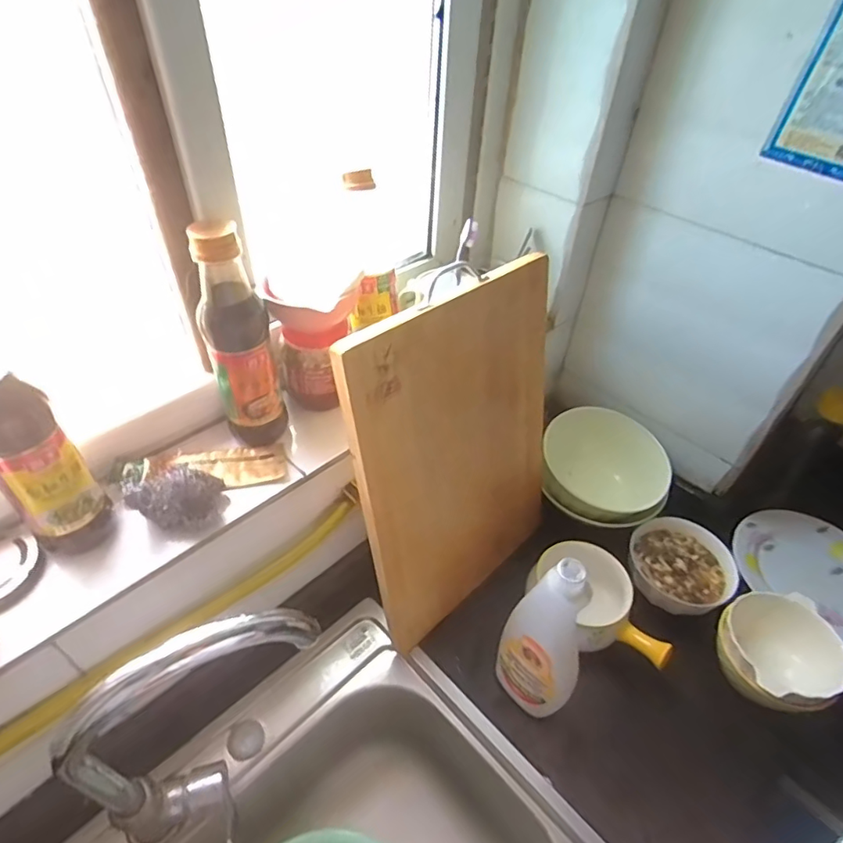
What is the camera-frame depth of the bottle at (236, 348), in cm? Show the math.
Edge pixels: (200, 221), (271, 445)
True span across the view ≈ 23.4 cm
Apparent span = √((271 − 200)² + (445 − 221)²) = 235 px
Focal length ≈ 530 px
Depth = focal length × true span / apparent span = 530 × 23.4 / 235 = 52.8 cm
